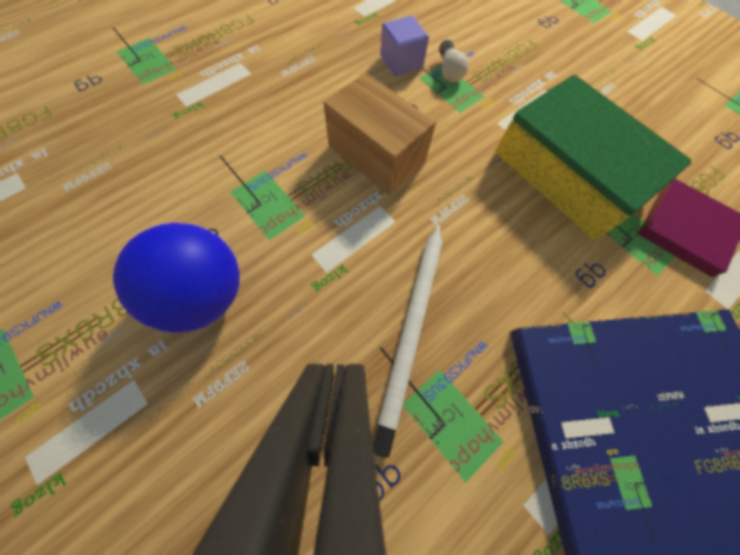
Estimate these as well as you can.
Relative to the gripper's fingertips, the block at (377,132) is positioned 0.6 inches to the right, 3.0 inches up and 5.1 inches forward.
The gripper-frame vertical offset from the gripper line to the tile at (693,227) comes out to 0.8 inches up.
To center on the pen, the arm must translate right.
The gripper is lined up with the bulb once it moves 2.9 inches to the right and 5.2 inches up.
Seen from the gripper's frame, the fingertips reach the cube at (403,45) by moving 1.4 inches to the right, 5.6 inches up and 8.1 inches forward.
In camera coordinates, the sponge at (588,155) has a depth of 7.8 inches.
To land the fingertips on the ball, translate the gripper 3.0 inches to the left, 0.5 inches up and 2.0 inches forward.
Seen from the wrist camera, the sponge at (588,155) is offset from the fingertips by 5.6 inches to the right.
